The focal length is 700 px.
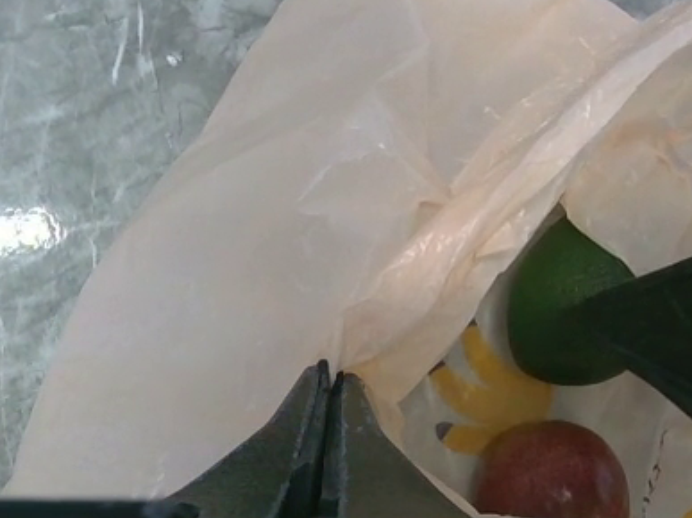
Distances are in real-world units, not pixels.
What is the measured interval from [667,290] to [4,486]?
0.216 meters

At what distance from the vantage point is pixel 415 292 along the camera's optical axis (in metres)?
0.156

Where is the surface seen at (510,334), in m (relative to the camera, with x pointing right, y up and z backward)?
(0.064, -0.029, -0.268)

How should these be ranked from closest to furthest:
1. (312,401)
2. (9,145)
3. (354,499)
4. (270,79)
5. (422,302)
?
1. (354,499)
2. (312,401)
3. (422,302)
4. (9,145)
5. (270,79)

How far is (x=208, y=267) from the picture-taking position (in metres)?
0.249

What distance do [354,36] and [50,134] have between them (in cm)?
11.6

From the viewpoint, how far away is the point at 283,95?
10.44 inches

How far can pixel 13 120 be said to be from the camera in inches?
9.60

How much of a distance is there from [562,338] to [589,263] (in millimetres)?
29

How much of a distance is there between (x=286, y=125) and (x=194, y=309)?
0.247 feet

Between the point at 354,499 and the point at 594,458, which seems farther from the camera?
the point at 594,458

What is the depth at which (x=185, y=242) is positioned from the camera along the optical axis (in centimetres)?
24.9

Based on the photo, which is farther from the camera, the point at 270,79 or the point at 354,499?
the point at 270,79

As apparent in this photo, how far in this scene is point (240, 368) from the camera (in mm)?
249

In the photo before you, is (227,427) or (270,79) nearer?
(227,427)

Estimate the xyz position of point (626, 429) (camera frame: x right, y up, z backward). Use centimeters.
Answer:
(11.4, -6.9, -27.7)

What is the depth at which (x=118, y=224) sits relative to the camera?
251 mm

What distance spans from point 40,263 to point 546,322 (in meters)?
0.180

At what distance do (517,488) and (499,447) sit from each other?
2.2 centimetres

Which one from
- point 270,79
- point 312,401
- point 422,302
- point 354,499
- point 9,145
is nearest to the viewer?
point 354,499

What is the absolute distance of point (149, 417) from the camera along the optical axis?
243mm

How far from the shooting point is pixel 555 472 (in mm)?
246

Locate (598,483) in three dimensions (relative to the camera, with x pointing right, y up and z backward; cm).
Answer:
(9.1, -8.1, -24.6)
